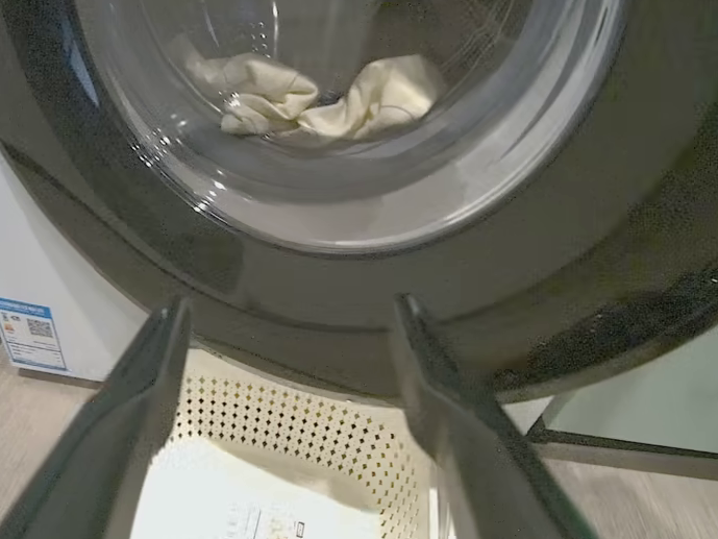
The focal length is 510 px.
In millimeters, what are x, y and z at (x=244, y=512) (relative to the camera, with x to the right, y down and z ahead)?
(-116, 245, 518)

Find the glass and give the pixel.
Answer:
(315, 103)

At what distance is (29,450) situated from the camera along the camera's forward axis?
1.726 feet

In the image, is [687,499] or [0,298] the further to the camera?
[687,499]

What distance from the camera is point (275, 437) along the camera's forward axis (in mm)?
552

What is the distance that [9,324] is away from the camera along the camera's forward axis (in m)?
0.502

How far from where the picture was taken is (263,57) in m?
0.400

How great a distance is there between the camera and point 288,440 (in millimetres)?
552

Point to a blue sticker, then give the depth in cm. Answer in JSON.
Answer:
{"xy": [28, 333], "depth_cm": 50.9}

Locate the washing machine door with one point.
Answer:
(669, 213)

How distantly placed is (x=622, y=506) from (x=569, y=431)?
12.9cm

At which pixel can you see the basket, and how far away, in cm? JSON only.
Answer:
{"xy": [294, 411], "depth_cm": 52.8}

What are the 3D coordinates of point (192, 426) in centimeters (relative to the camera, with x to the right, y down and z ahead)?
(-18.0, 17.1, 54.3)

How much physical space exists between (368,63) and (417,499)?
37.0 centimetres

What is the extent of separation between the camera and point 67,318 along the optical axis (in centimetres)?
48.9

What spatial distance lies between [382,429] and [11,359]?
1.396ft

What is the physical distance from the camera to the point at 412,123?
0.418 m

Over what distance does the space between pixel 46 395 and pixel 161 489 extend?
19.4 centimetres

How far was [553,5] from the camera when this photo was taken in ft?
1.001

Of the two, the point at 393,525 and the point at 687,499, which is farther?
the point at 687,499

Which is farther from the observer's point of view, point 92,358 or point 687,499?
point 687,499
